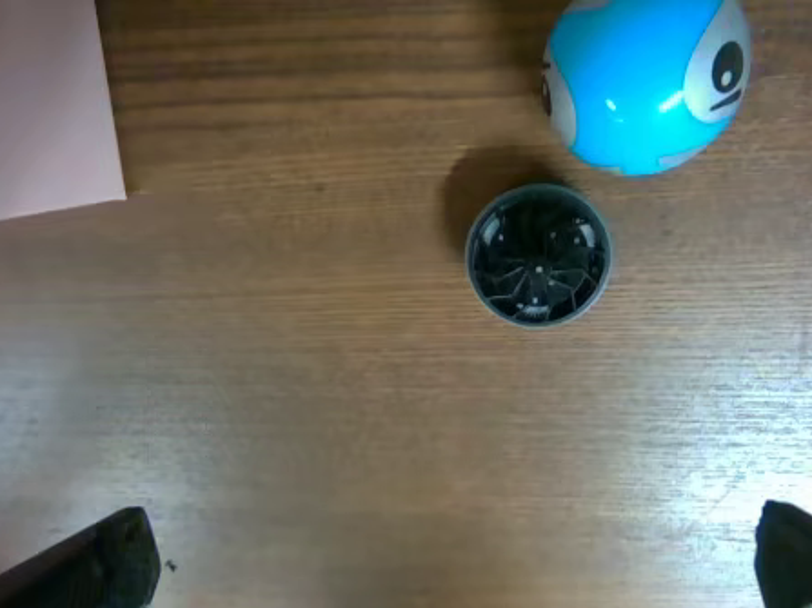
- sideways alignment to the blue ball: right: 56 mm
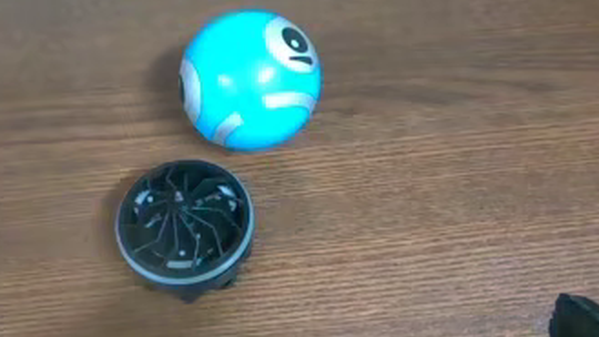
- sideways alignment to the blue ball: right: 6 mm
